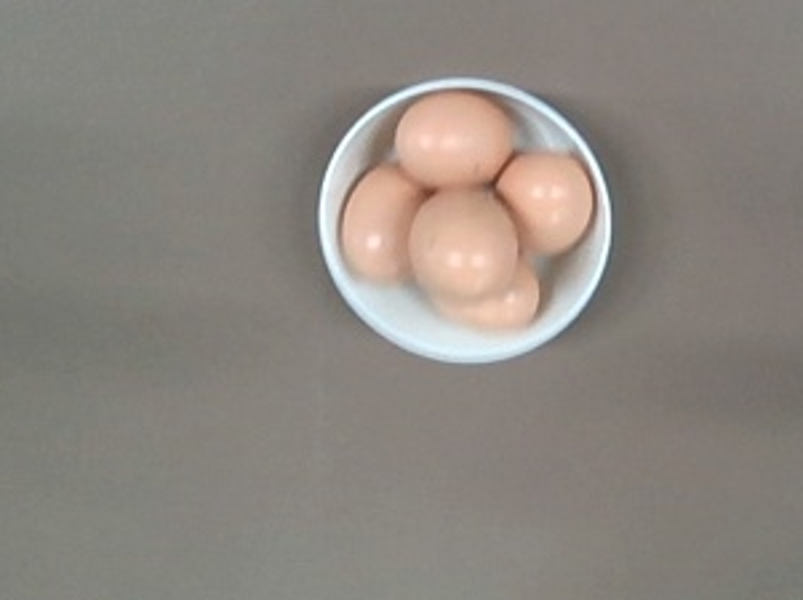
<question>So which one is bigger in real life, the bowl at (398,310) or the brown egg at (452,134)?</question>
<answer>the bowl</answer>
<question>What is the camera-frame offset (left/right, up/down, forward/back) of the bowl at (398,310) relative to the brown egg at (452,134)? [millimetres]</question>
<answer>left 26 millimetres, then down 71 millimetres, then forward 36 millimetres</answer>
